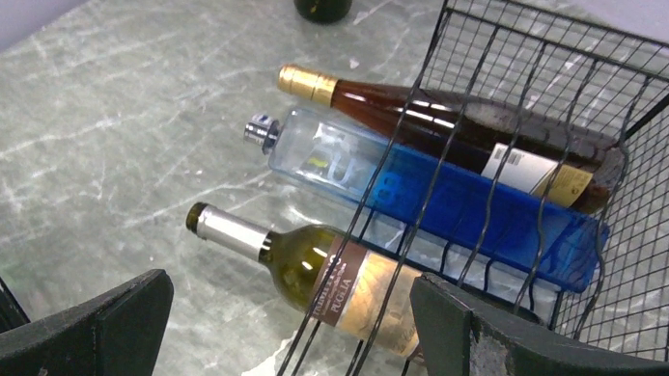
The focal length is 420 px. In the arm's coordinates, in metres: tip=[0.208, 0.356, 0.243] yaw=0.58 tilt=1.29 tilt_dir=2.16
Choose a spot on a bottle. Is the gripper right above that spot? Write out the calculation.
Bottle: pixel (372, 101)
Going straight down, the gripper lands at: (307, 361)
Offset right in the picture ≈ 0.061 m
Offset up in the picture ≈ 0.230 m
Picture right, in the arm's axes = (cos(yaw), sin(yaw)) = (cos(0.58), sin(0.58)) = (0.836, 0.548)
Picture up, in the arm's axes = (-sin(yaw), cos(yaw)) = (-0.548, 0.836)
Move = offset right * picture right + offset up * picture up = 0.061 * (0.836, 0.548) + 0.230 * (-0.548, 0.836) = (-0.075, 0.226) m
Goal = tip + move = (0.208, 0.356) + (-0.075, 0.226) = (0.133, 0.582) m
Distance to move = sqrt((-0.075)^2 + 0.226^2) = 0.238 m
Lined up (within 0.02 m)? 0.238 >= 0.02, so no
